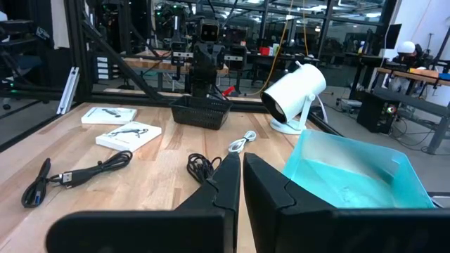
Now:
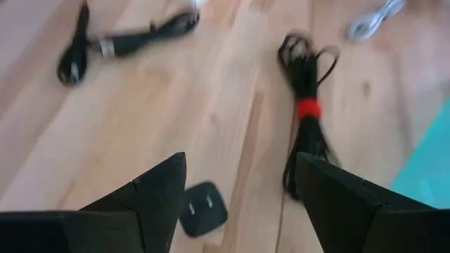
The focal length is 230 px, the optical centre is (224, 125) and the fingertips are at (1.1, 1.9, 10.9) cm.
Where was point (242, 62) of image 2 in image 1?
[164, 175]
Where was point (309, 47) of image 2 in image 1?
[205, 159]
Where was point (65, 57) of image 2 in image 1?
[31, 188]
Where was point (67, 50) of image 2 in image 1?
[33, 185]
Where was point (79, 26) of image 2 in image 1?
[41, 172]
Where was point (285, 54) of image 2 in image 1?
[191, 165]
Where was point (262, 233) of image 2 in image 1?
out of view
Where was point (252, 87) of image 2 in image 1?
[171, 187]
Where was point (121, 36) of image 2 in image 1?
[77, 170]
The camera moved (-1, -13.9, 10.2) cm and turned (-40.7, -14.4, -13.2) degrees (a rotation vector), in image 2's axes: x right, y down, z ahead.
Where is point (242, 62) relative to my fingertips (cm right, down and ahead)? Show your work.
Match in image 1: (164, 175)
Lens distortion: small
With the camera's turn undone = (164, 175) rotated by (40.7, 14.4, 13.2) degrees = (232, -8)
Disparity in y = -8 − 62 = -70 px
Pixels from centre = -8 − 125 = -133 px
Depth = (focal length × move down − pixels from centre × move ahead) / disparity = (230 × (-13.9) − (-133) × 10.2) / (-70) = (-3197 − (-1356.6)) / (-70) = -1840.4 / (-70) = 26.3 cm
Right of the camera = (x − centre x) × depth / focal length = (242 − 224) × 26.3 / 230 = 2.1 cm
Down from the camera = (y − centre y) × depth / focal length = (62 − 125) × 26.3 / 230 = -7.2 cm
Offset = (right, down, depth) − fingertips = (2.1, -7.2, 26.3) − (1.1, 1.9, 10.9) = (1.0, -9.1, 15.4) cm
Between the fingers? no
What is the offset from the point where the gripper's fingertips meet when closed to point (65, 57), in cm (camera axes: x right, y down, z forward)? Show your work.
Match in image 1: (31, 188)
Lens distortion: small
With the camera's turn undone = (31, 188) rotated by (40.7, 14.4, 13.2) degrees = (108, -20)
Disparity in y = -20 − 57 = -77 px
Pixels from centre = -20 − 125 = -145 px
Depth = (focal length × move down − pixels from centre × move ahead) / disparity = (230 × (-13.9) − (-145) × 10.2) / (-77) = (-3197 − (-1479)) / (-77) = -1718 / (-77) = 22.3 cm
Right of the camera ≈ -15.6 cm
Down from the camera ≈ -6.8 cm
Offset = (right, down, depth) − fingertips = (-15.6, -6.8, 22.3) − (1.1, 1.9, 10.9) = (-16.7, -8.7, 11.4) cm
Between the fingers? no
